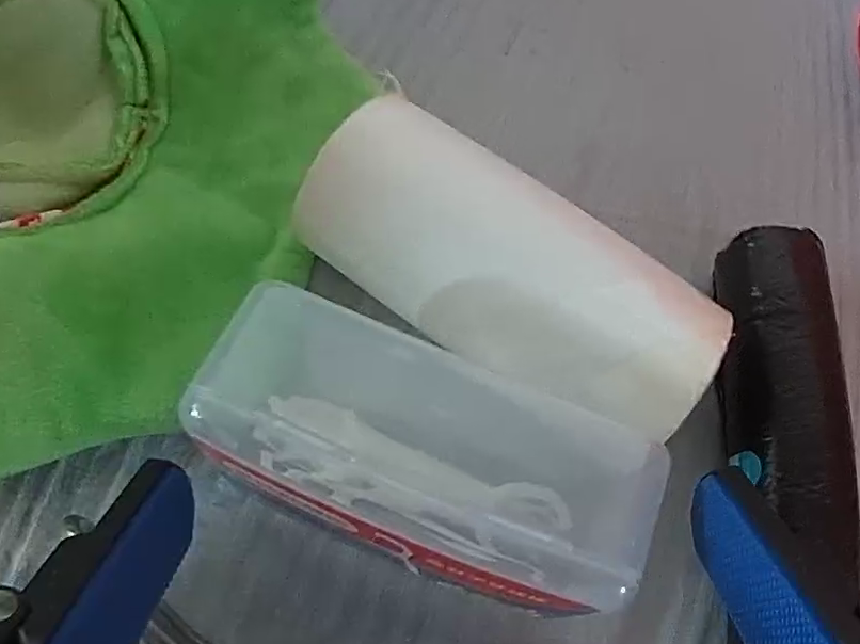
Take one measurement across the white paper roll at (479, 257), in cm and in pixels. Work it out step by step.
Actual size ≈ 9.9 cm
Edge pixels: (318, 153), (699, 399)
Apparent size = √((699 − 318)² + (399 − 153)²) = 454 px
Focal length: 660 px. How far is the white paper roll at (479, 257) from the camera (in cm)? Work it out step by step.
Distance = focal length × actual size / apparent size = 660 × 9.9 / 454 = 14.4 cm
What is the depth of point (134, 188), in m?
0.17
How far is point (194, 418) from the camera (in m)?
0.10
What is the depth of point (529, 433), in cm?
11.0
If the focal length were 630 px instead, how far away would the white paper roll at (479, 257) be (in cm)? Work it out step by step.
Distance = focal length × actual size / apparent size = 630 × 9.9 / 454 = 13.7 cm
